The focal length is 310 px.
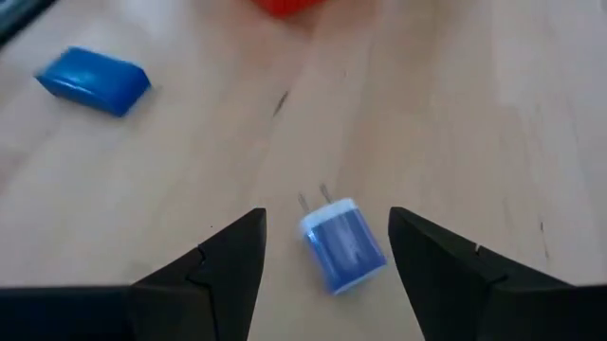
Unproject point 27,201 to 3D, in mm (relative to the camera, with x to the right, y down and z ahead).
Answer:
(-159, 18, 176)

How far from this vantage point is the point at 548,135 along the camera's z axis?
20.0 cm

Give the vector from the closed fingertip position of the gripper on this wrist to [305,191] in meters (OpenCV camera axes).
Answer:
(-0.009, -0.006, 0.070)

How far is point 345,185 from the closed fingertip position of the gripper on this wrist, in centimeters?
7.5

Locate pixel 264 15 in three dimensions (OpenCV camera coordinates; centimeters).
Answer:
(-3.3, -13.3, 26.4)

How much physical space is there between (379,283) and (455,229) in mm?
53

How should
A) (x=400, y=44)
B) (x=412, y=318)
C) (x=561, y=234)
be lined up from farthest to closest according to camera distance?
(x=400, y=44), (x=561, y=234), (x=412, y=318)

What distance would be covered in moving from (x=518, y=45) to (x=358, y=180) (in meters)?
0.185

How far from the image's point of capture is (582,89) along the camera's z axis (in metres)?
0.220

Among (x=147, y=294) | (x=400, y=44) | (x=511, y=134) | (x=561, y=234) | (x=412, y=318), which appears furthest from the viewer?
(x=400, y=44)

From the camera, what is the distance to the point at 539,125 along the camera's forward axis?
0.204m

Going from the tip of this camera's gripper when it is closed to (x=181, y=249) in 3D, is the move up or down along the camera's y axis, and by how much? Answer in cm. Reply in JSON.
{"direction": "down", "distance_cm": 2.4}

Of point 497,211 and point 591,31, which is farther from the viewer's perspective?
point 591,31

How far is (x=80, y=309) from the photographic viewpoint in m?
0.035

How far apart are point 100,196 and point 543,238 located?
249 millimetres

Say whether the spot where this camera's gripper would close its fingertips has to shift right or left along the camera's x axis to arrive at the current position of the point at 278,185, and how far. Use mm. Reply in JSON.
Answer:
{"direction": "left", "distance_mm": 25}

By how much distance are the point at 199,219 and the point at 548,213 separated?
0.643 feet

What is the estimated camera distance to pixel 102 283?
0.503ft

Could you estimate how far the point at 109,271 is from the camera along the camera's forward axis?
6.16 inches

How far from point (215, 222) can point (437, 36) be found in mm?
224

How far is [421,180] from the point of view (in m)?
0.183

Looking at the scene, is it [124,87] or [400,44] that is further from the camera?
[400,44]

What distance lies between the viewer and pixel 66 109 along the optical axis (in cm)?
21.1

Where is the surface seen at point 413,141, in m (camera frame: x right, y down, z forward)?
(0.071, -0.018, 0.197)

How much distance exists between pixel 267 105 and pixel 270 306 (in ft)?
0.419

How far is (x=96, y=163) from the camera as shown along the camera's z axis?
0.189m

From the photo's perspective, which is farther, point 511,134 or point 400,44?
point 400,44
